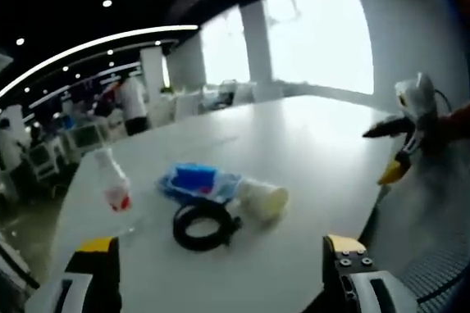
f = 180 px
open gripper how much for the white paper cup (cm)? That'd be about 6.0 centimetres.
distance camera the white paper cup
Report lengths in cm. 28.2 centimetres or so.
